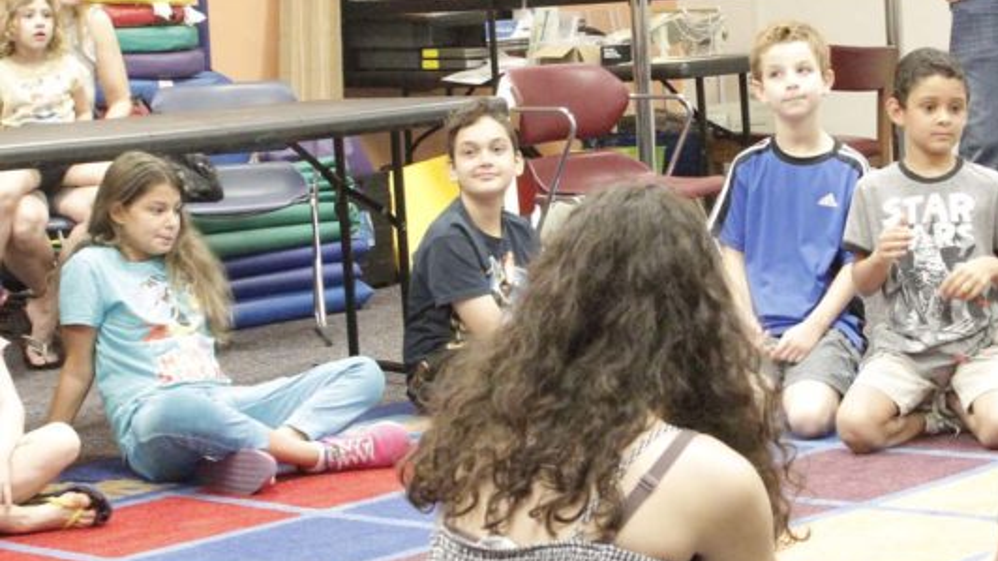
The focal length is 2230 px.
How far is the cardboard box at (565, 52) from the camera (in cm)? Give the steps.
Opposite edges: (529, 51), (601, 51)
Actual span ≈ 25.1 cm
Span in the image = 601 - 529 = 72 px
Distance = focal length · actual span / span in the image = 2230 · 25.1 / 72 = 777.4 cm
